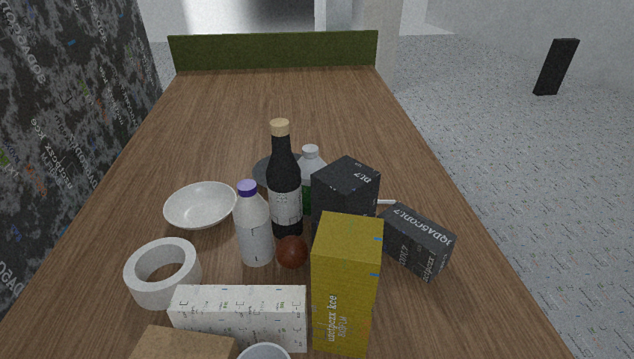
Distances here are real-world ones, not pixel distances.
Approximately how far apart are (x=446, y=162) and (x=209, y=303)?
6.620ft

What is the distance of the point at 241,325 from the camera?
423mm

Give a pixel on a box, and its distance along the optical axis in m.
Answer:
[345,281], 0.363 m

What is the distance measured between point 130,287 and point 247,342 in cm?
19.6

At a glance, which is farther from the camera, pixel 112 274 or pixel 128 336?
pixel 112 274

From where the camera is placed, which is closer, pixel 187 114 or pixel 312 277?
pixel 312 277

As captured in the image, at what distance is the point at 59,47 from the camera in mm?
804

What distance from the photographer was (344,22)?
143.0 cm

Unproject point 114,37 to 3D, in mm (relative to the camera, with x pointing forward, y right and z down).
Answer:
(1063, -643, -451)

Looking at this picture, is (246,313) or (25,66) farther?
(25,66)

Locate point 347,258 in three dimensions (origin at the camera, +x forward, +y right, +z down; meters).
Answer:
(0.342, 0.031, 0.080)

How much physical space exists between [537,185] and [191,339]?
2.14 metres

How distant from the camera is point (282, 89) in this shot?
4.025ft

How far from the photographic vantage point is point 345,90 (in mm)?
1219

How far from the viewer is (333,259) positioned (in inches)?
13.61

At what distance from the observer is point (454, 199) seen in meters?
0.72

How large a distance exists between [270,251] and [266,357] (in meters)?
0.21

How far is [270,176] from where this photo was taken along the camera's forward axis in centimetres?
55.2
